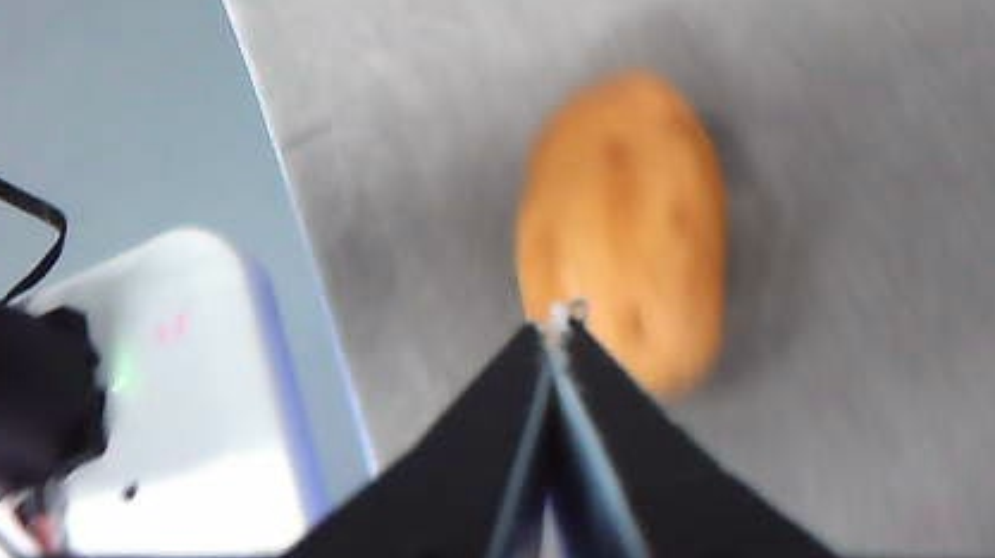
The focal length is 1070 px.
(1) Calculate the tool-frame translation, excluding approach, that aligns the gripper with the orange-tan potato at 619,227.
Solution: 17 millimetres right, 60 millimetres down.
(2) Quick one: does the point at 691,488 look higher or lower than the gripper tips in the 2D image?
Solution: Lower.
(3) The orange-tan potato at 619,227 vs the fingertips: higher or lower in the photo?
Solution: Higher.
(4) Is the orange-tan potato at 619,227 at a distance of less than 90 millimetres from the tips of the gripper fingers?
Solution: Nope.
